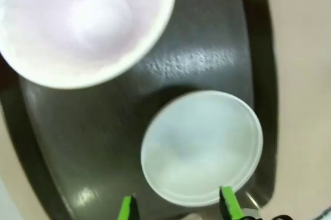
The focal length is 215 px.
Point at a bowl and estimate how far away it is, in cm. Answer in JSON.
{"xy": [202, 146], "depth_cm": 23.3}
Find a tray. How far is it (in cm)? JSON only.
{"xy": [99, 150], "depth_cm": 22.0}
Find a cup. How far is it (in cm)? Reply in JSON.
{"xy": [81, 22], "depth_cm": 17.8}
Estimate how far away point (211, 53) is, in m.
0.211
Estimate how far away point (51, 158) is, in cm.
21.3
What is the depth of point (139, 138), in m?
0.224
